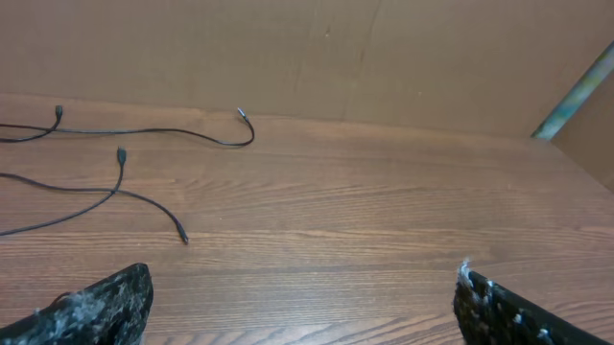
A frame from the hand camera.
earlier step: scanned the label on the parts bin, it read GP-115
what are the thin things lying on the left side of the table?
they're thin dark cables with connectors on their ends.

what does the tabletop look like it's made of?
wood, or a wood-look laminate

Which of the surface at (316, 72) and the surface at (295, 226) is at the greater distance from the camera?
The surface at (316, 72)

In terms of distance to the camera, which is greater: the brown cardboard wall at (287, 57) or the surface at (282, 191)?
The brown cardboard wall at (287, 57)

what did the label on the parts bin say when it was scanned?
it read GP-115

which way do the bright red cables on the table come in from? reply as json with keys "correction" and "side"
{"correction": "the cables are dark, not bright red", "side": "left"}

